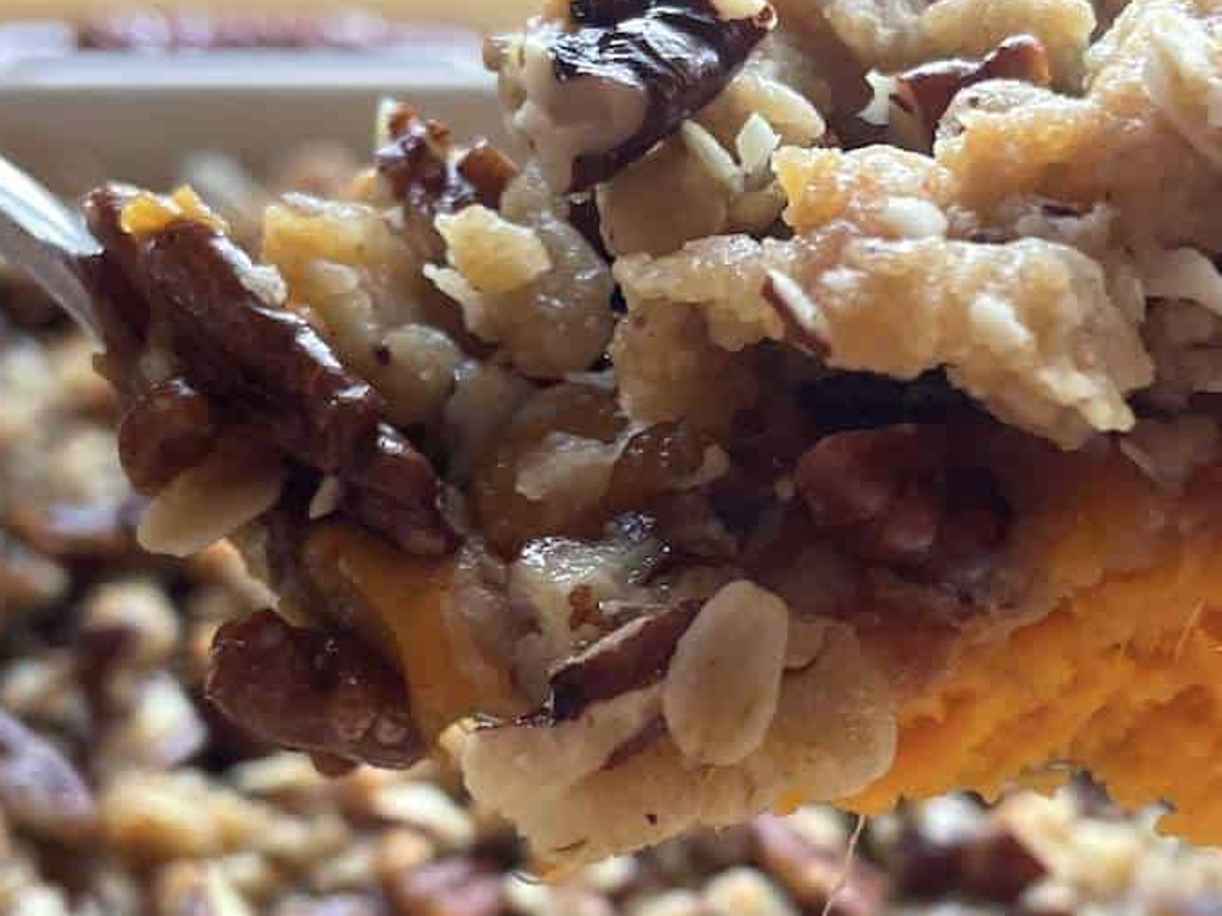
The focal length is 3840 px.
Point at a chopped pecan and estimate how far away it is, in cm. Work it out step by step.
Position in the image: (276, 370)
Endpoints: (100, 192), (449, 543)
Span in the image = √((449 − 100)² + (543 − 192)²) = 495 px
Physical span ≈ 2.1 cm
Depth = focal length × physical span ÷ span in the image = 3840 × 2.1 ÷ 495 = 16.3 cm
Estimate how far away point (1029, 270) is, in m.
0.15
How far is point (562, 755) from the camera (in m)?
0.16
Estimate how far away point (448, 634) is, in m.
0.16
